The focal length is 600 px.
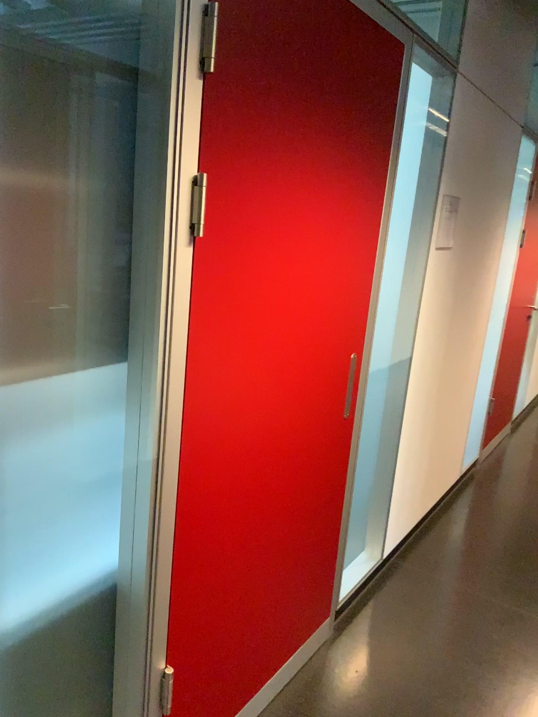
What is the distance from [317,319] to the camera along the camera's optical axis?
1.73 metres

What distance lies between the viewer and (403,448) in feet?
8.72

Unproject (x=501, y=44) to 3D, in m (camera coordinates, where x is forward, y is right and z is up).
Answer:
(2.75, 1.08, 1.41)

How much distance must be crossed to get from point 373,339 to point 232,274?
1.02 m

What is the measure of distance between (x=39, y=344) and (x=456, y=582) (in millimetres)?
2357

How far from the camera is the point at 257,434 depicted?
1.58 meters

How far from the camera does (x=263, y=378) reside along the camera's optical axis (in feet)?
5.07

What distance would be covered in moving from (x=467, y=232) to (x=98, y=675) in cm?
240

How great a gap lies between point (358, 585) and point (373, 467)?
1.72 ft

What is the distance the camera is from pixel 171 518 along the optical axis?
132cm

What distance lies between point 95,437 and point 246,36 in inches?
34.4

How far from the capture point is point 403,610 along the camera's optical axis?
249cm

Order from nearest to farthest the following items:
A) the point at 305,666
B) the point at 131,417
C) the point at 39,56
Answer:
the point at 39,56 → the point at 131,417 → the point at 305,666

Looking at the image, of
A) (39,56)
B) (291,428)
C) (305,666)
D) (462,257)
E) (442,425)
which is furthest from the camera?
(442,425)

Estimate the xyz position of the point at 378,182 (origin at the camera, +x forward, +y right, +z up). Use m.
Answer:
(1.89, 0.35, 0.53)

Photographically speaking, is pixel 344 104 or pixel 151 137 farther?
pixel 344 104

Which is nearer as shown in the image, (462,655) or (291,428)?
(291,428)

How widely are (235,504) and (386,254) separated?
3.90 ft

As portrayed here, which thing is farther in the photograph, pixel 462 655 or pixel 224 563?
pixel 462 655

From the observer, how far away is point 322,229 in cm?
164

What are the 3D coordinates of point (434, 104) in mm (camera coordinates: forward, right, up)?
(2326, 649, 964)

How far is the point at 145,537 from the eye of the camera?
4.23 ft

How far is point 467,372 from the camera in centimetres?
343
